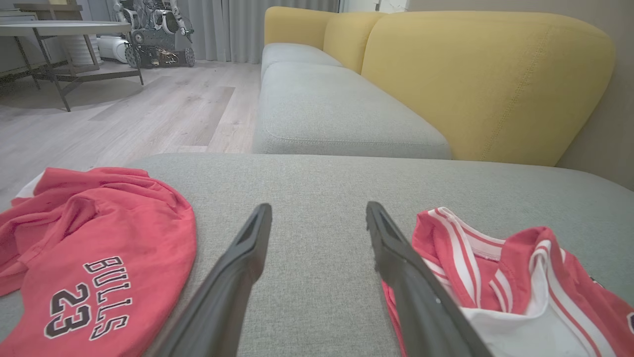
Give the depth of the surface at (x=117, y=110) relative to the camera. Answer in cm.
151.2 cm
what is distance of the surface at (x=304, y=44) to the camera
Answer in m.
2.561 m
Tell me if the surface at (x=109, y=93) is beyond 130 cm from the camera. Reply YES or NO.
YES
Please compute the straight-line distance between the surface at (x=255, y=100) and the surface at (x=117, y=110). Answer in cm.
93.0 cm
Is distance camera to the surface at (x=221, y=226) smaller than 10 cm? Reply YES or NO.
NO
